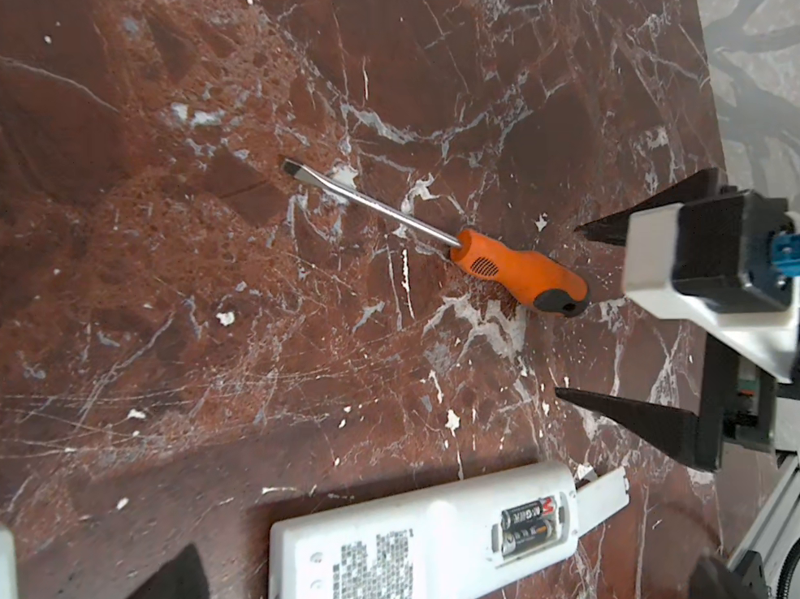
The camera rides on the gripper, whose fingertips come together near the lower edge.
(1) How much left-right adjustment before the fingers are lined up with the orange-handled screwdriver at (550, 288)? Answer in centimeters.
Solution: Right 6.5cm.
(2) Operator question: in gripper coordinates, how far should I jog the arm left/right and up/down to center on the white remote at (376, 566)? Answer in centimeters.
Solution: Left 2.4cm, down 10.4cm.
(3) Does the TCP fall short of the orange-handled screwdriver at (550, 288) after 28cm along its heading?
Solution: No.
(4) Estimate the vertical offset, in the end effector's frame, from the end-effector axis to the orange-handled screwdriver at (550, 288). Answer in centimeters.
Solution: Down 5.6cm.
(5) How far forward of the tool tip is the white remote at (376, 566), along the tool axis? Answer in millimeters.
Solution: 85mm.
